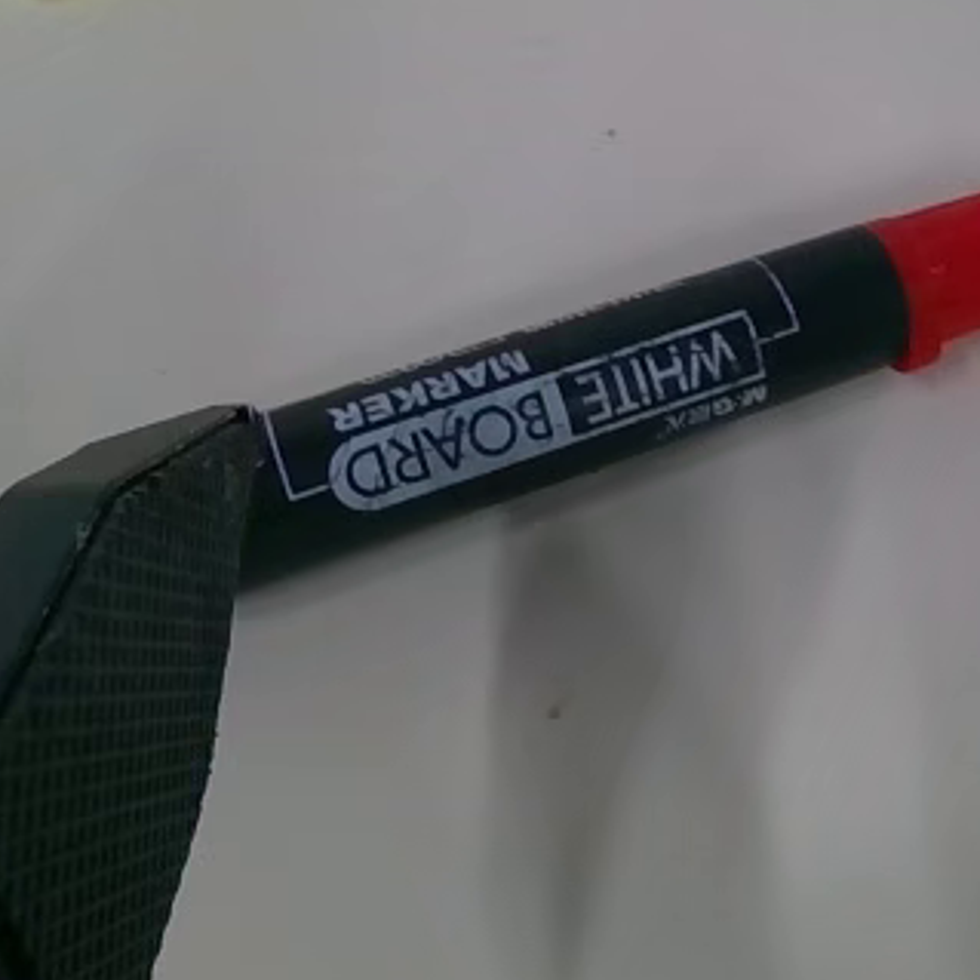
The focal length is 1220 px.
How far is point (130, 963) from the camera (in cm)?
7.0
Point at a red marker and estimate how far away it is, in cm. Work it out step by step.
Pixel: (456, 434)
Opposite edges: (641, 296), (685, 434)
Size in the image = sqrt((685 - 641)**2 + (434 - 296)**2) = 145 px
Real size ~ 1.6 cm
Distance = focal length * real size / size in the image = 1220 * 1.6 / 145 = 13.5 cm
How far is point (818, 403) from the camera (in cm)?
14.4
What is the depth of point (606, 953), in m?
0.112
